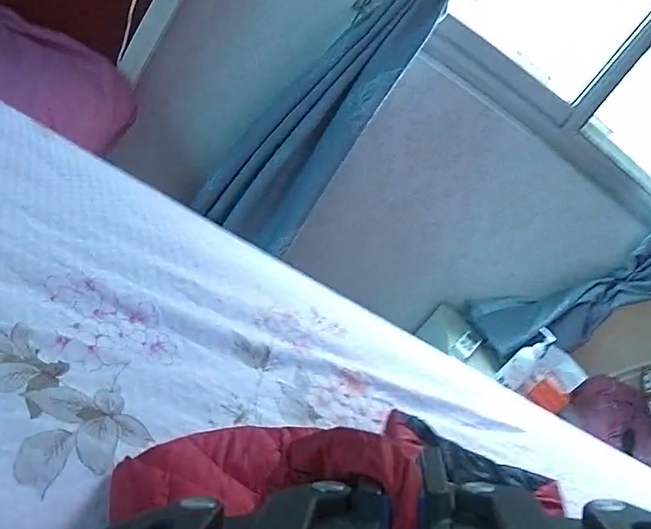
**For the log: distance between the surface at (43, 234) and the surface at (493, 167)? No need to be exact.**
Around 1.1 metres, point to point.

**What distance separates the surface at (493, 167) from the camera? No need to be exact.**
It's about 1.3 metres away.

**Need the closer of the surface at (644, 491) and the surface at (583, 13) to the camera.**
Should be the surface at (644, 491).

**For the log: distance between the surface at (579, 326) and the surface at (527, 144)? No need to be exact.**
0.4 metres or so.

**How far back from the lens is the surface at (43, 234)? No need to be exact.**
Approximately 0.4 metres.

